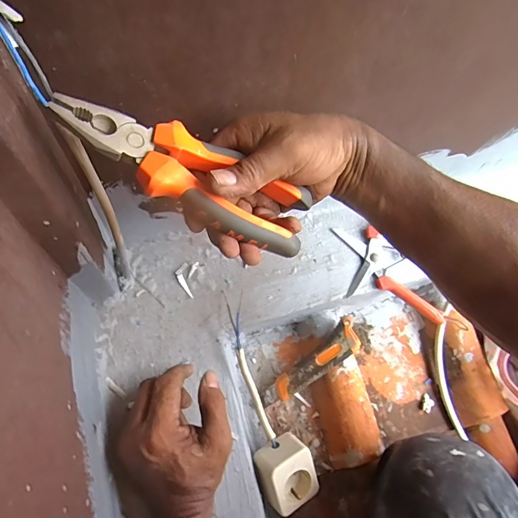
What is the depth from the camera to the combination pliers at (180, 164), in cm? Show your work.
Edges: (57, 116), (297, 237)
Real size across the view ≈ 19.5 cm
Apparent size = √((297 − 57)² + (237 − 116)²) = 269 px
Focal length ≈ 400 px
Distance = focal length × real size / apparent size = 400 × 19.5 / 269 = 29.0 cm
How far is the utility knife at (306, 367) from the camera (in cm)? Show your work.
Edges: (264, 405), (353, 323)
Real size across the view ≈ 15.5 cm
Apparent size = √((353 − 264)² + (405 − 323)²) = 121 px
Distance = focal length × real size / apparent size = 400 × 15.5 / 121 = 51.2 cm
